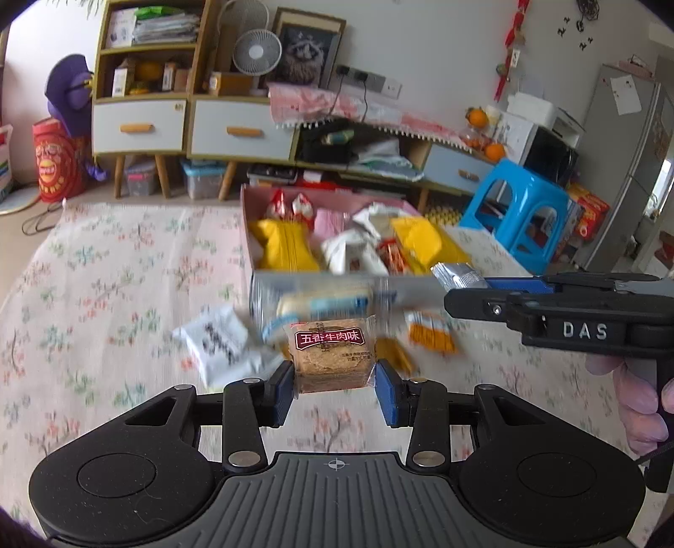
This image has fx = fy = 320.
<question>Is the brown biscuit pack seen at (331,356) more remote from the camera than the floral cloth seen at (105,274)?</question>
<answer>no</answer>
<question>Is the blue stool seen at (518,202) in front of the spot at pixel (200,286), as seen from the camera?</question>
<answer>no</answer>
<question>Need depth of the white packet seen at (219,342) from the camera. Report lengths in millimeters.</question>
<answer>roughly 223 mm</answer>
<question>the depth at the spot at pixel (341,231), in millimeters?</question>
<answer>roughly 380 mm</answer>
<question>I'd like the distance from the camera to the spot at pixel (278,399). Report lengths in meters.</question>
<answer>roughly 0.103 m</answer>
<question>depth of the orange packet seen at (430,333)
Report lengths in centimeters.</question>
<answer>roughly 28.0 cm</answer>
